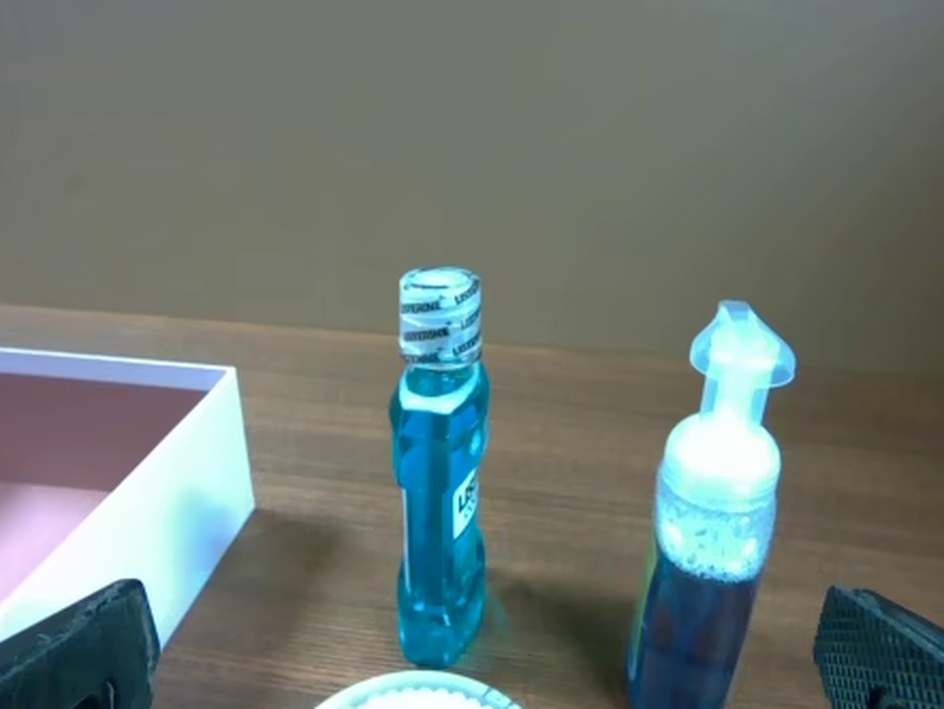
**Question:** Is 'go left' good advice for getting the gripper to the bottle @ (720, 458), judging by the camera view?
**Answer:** No

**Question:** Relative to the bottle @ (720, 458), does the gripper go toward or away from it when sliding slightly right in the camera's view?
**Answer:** Toward

